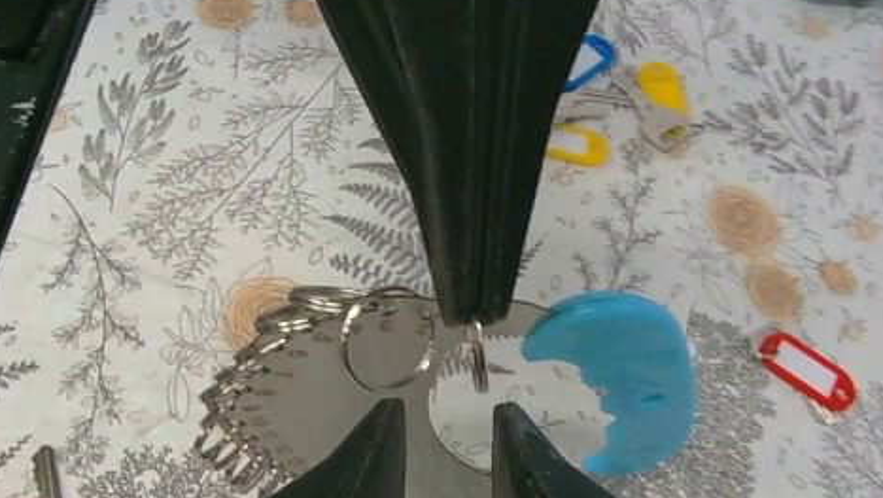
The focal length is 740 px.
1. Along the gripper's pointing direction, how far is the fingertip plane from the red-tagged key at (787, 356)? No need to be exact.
Approx. 13 cm
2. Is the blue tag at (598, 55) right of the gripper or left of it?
Right
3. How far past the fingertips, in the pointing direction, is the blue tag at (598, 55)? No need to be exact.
Approx. 29 cm
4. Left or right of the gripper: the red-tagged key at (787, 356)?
Right
